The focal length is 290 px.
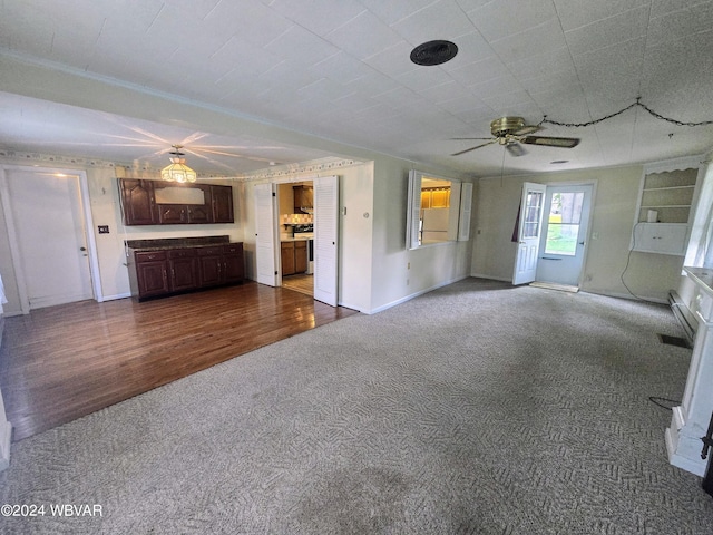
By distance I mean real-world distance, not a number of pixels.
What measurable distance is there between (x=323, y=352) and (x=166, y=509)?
5.85 feet

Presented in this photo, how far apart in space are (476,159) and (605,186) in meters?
2.69

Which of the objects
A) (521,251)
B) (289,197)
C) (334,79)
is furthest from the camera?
(289,197)

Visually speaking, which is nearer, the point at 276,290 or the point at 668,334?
the point at 668,334

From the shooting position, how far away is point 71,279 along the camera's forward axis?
15.2 ft

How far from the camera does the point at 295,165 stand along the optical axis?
4.89 metres

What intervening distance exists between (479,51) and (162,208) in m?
5.54

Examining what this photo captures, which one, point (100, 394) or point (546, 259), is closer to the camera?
point (100, 394)

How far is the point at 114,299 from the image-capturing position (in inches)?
193

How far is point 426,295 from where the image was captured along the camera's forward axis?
527 centimetres

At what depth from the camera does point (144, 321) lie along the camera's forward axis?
3.90 meters

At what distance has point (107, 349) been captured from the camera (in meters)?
3.09

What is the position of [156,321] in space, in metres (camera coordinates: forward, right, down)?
(3.91, -2.72, 0.73)

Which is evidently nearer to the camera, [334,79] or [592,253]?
[334,79]

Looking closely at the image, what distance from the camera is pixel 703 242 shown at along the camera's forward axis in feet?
12.7

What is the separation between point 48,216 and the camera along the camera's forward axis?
4352mm

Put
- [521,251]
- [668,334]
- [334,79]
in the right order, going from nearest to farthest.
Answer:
[334,79] → [668,334] → [521,251]

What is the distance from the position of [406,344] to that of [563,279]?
467cm

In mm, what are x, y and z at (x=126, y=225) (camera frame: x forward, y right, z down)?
(4922, -3942, -716)

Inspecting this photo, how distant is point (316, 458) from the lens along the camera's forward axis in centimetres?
176

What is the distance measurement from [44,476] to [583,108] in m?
4.37

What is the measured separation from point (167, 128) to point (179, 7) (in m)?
1.92

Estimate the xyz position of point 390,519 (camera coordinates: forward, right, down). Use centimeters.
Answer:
(141, 17, 124)
